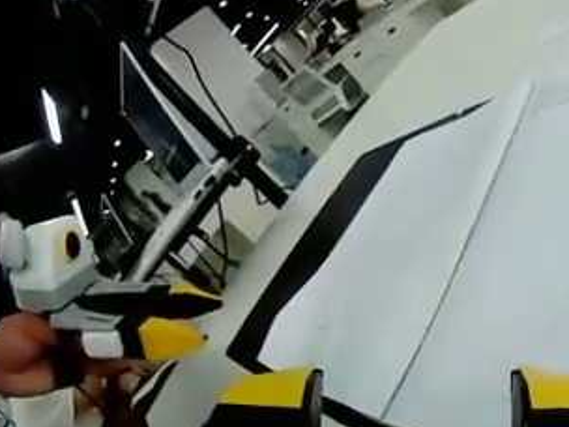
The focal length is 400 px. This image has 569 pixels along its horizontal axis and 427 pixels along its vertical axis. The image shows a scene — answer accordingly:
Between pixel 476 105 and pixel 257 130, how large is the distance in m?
4.297

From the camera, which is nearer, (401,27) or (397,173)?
(397,173)

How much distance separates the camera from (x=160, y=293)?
13.52 inches

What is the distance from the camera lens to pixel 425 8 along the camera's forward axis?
2.436m

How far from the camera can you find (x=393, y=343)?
0.665 feet

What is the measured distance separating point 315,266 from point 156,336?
0.186m

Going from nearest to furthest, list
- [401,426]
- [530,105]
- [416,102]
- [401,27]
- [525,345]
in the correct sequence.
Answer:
[525,345]
[401,426]
[530,105]
[416,102]
[401,27]

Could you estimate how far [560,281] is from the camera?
135 mm

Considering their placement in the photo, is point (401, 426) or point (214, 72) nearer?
point (401, 426)

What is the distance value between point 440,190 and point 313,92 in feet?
10.651

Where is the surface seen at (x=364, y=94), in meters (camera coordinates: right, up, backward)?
(0.652, 1.023, -3.248)

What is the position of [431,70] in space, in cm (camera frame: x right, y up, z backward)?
(24.7, 25.4, -62.6)

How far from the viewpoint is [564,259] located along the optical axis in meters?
0.141

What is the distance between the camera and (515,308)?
0.148 metres

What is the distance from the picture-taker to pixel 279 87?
11.791 ft

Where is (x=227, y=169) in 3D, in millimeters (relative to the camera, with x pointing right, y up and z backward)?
(-90, 66, -611)

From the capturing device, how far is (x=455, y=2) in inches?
103.40

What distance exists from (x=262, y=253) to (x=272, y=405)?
0.495 m

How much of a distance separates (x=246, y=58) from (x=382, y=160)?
4746 mm

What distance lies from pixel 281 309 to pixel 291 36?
5.589 metres

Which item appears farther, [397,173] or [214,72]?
[214,72]

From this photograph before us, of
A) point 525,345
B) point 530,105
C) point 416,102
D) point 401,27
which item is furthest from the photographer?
point 401,27

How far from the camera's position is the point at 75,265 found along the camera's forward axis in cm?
31.0
